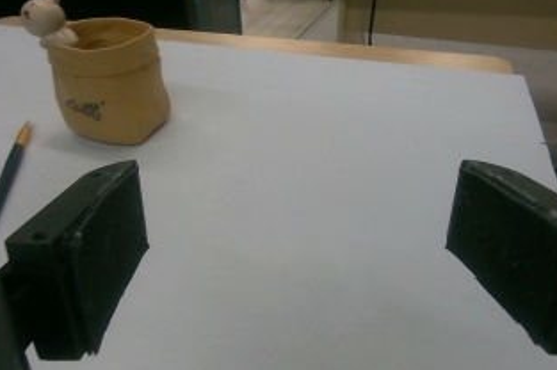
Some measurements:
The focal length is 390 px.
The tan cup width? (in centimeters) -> 8.0 centimeters.
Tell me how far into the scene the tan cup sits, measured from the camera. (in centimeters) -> 27.4 centimeters.
